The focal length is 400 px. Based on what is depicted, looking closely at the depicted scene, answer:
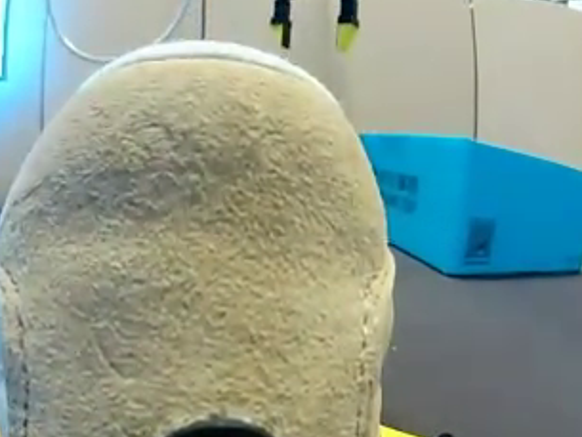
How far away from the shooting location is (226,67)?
0.070 meters

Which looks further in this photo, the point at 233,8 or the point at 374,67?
the point at 374,67

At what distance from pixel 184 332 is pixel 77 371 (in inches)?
0.75

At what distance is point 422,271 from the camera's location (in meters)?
0.407

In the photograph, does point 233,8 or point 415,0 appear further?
point 415,0

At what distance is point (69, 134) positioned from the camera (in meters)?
0.062

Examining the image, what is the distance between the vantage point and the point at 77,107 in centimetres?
6.4

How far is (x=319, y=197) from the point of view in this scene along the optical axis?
72mm

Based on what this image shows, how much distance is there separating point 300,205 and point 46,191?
0.045 m

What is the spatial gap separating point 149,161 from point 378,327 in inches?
2.02

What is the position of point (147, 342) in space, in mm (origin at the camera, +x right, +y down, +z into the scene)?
(-22, 19, 57)

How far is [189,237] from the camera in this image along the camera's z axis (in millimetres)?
63

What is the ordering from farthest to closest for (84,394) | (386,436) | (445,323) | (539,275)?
(539,275) > (445,323) > (386,436) > (84,394)

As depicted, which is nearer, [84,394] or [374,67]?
[84,394]

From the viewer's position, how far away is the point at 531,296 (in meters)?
0.361

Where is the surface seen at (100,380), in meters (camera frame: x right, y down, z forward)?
(-0.029, 0.025, 0.054)

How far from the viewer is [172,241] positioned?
0.204ft

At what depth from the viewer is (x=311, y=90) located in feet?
0.252

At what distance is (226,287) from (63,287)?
27 mm

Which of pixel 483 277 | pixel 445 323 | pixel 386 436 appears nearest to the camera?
pixel 386 436

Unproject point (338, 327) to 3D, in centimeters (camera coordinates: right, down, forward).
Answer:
(0.9, 1.9, 6.9)

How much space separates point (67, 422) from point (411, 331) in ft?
0.811

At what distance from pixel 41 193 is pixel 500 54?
7.810 ft
